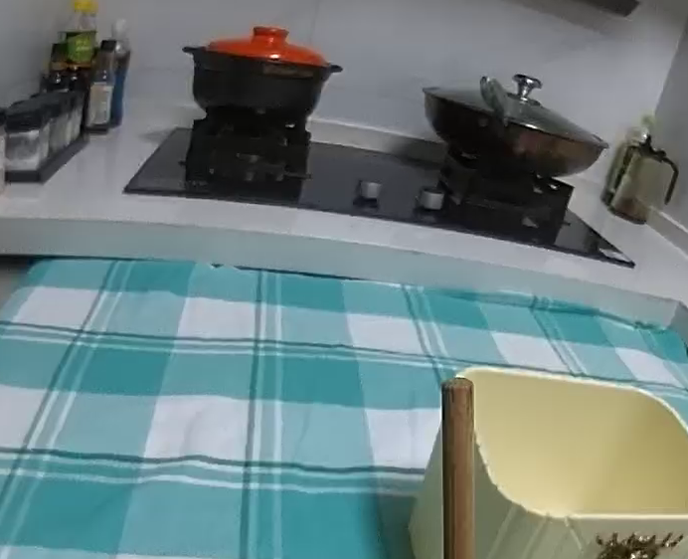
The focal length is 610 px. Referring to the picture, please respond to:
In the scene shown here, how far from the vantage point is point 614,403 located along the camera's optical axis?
38.0 cm

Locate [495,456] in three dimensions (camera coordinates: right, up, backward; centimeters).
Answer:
(10.0, -11.6, -38.7)

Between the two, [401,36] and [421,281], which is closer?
[421,281]

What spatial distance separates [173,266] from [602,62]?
40.41 inches

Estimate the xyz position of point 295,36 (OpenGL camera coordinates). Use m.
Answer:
(-0.110, 0.490, -1.164)

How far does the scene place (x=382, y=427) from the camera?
0.495m

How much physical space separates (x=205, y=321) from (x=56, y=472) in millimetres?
248

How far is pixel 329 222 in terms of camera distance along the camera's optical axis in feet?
2.530

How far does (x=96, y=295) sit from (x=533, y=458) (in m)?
0.470

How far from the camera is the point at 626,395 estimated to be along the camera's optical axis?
14.91 inches

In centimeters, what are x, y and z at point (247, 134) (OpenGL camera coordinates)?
(-15.2, 22.6, -92.5)

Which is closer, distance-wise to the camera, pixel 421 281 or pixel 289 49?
pixel 421 281

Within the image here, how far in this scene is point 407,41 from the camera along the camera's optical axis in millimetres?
1190

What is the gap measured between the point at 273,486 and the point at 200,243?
1.199 ft

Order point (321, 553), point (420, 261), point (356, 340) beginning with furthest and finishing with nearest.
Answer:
point (420, 261), point (356, 340), point (321, 553)

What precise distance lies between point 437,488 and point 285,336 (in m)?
0.293

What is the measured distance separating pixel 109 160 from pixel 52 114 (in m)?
0.126

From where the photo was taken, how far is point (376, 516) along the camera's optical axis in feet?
1.318

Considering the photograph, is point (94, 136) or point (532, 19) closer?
point (94, 136)

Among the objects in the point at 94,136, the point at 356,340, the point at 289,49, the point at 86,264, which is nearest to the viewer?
the point at 356,340

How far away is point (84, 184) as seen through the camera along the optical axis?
783 mm

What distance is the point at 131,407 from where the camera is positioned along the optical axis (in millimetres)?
470

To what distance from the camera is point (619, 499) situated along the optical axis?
0.388 metres
